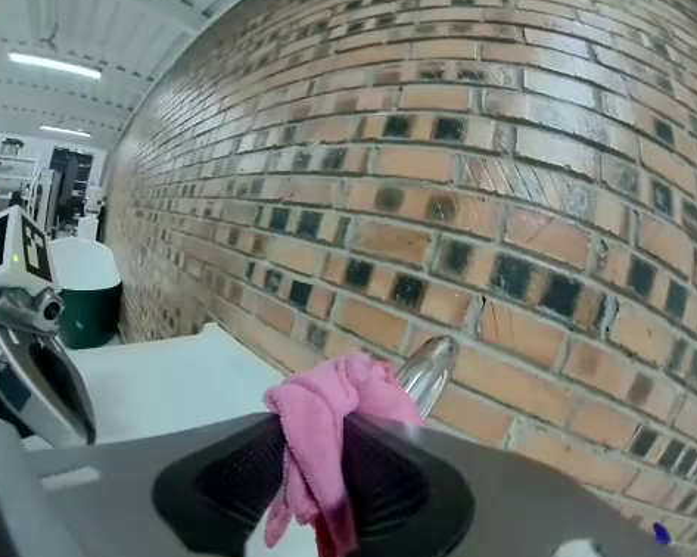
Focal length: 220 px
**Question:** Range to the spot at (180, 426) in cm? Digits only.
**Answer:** 24.0

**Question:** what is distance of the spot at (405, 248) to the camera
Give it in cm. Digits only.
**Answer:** 30.6

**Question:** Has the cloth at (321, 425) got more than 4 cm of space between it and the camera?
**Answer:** Yes

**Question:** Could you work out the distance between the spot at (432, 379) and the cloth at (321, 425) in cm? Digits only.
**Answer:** 7.8

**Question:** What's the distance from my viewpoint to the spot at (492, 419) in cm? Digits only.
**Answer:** 23.2

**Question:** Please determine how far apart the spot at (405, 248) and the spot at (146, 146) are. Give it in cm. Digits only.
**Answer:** 188.6

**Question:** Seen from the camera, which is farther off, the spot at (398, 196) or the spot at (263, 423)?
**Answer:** spot at (398, 196)

